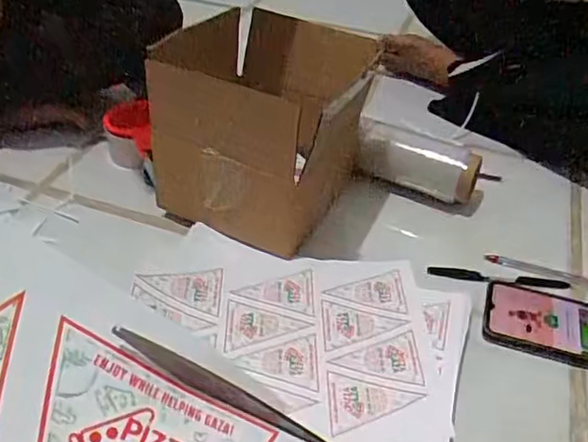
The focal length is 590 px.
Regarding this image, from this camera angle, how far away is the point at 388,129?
0.729 metres

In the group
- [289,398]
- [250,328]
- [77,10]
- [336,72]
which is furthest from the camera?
[77,10]

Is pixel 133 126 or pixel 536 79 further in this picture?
pixel 536 79

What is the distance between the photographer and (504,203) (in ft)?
2.492

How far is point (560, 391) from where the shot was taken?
55.1 cm

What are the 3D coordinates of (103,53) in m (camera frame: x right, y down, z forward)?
(-0.254, -0.224, 0.788)

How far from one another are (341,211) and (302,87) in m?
0.165

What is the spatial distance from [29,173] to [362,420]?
1.697 feet

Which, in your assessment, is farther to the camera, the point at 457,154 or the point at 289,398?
the point at 457,154

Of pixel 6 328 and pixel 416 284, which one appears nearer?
pixel 6 328

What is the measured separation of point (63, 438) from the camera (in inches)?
5.10

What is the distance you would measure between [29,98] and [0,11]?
0.360 ft

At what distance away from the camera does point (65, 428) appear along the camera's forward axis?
0.430 feet

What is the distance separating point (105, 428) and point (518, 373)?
20.02 inches

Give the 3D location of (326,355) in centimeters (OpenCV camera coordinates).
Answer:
(3.0, 12.3, 54.0)

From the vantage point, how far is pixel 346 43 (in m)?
0.656

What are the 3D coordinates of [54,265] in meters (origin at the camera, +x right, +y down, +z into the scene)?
(-0.252, 0.047, 0.628)

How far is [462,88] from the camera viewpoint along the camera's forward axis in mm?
877

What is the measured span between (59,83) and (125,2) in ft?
0.451

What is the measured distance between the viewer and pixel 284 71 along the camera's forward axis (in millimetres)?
713

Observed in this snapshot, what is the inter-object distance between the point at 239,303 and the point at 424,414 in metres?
0.202

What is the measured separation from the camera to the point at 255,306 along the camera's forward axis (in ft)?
1.908

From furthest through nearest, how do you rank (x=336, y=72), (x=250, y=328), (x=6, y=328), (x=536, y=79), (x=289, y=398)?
(x=536, y=79), (x=336, y=72), (x=250, y=328), (x=289, y=398), (x=6, y=328)
